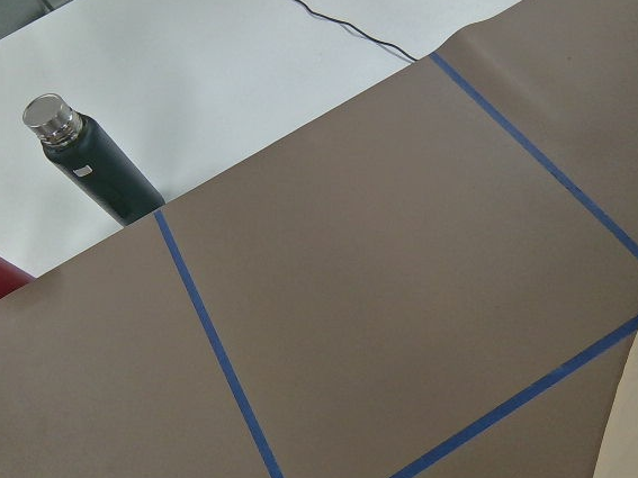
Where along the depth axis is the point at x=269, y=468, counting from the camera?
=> roughly 476 mm
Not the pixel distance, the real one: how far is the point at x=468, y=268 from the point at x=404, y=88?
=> roughly 255 mm
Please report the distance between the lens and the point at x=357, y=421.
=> roughly 479 mm
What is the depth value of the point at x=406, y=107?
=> roughly 637 mm
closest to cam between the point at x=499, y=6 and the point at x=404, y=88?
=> the point at x=404, y=88
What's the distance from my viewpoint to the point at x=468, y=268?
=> roughly 525 mm
